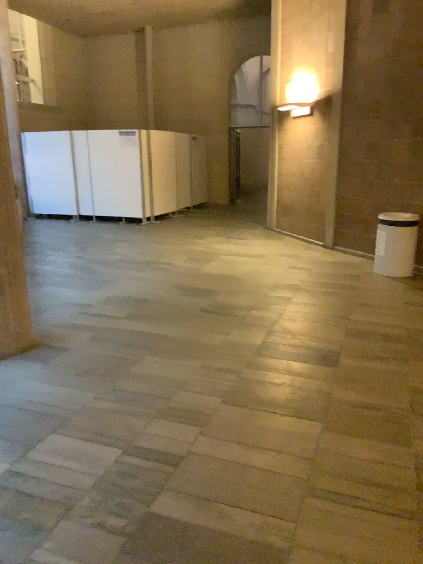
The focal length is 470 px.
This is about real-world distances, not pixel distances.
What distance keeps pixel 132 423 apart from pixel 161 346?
1068mm

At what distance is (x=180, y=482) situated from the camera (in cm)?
212

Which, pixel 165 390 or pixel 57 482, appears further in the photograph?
pixel 165 390

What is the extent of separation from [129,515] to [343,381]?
168 cm

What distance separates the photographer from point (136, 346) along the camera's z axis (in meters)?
3.62

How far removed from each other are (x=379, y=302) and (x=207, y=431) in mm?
2782

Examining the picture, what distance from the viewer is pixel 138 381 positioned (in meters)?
3.08

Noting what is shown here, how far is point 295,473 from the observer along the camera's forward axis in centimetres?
217

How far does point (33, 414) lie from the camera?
2.69 metres

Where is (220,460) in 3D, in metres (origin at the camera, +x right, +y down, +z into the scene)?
(0.05, 0.90, 2.28)

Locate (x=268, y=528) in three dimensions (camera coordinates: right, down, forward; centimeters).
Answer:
(23, 100, 185)

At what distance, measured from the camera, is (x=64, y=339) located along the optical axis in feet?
12.3

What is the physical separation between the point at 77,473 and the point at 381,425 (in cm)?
160

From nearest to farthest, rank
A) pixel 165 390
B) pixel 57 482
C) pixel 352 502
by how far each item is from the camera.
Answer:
1. pixel 352 502
2. pixel 57 482
3. pixel 165 390

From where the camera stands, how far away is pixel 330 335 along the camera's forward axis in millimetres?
3842

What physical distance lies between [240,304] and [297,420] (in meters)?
2.04

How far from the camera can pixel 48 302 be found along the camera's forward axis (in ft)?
15.1

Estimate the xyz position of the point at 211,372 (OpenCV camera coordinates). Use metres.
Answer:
(0.01, 0.66, 3.20)

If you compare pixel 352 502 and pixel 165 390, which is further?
pixel 165 390

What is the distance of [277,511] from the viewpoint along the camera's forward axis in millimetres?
1946

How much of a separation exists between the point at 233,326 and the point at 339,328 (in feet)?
2.94

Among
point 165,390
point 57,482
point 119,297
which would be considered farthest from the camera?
point 119,297
